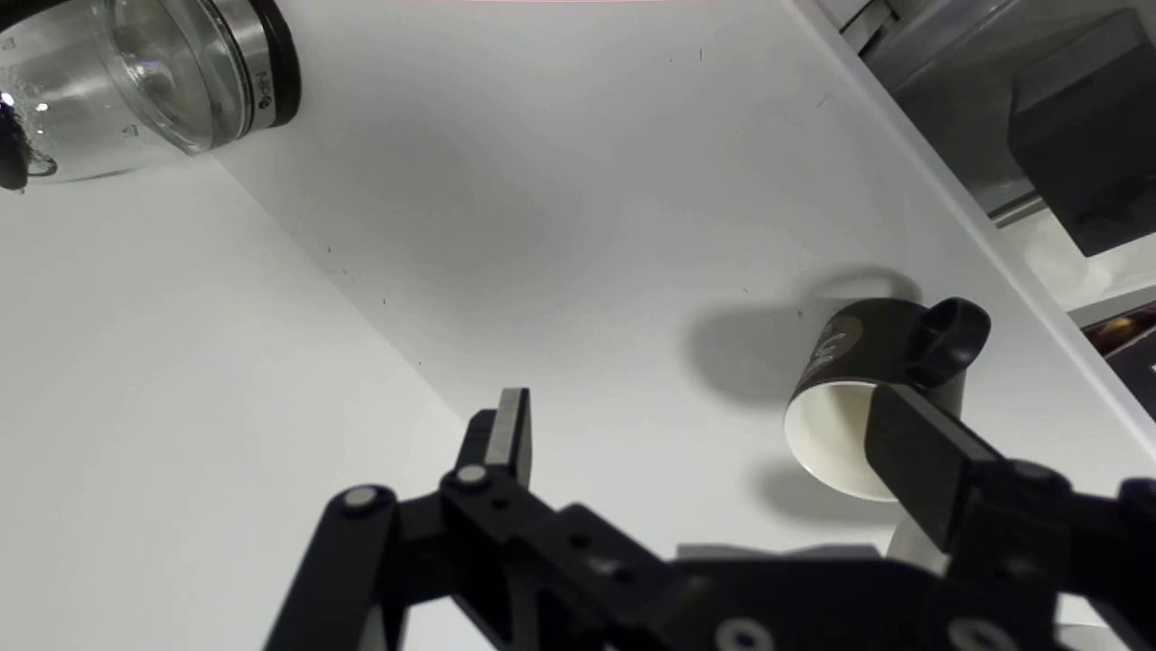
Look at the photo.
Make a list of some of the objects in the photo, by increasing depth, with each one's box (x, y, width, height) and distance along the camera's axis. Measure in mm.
black box: [1009, 10, 147, 247]; 338 mm
black mug: [784, 297, 207, 205]; 351 mm

